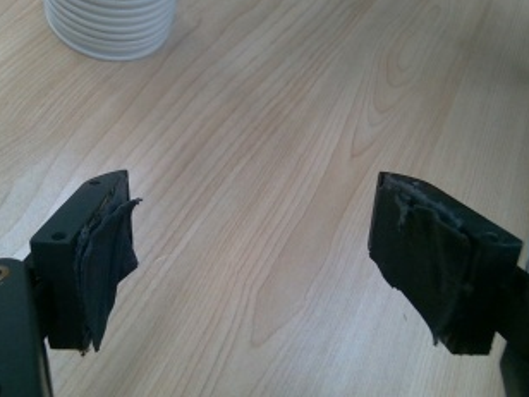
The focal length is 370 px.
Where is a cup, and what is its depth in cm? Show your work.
Location: (109, 19)
Edges: (48, 22), (170, 22)
Size in pixels = 170 − 48 = 122 px
Actual size ≈ 6.5 cm
Depth = focal length × actual size / size in pixels = 370 × 6.5 / 122 = 19.7 cm
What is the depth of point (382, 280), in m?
0.194
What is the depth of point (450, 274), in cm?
7.5
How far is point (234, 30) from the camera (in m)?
0.242
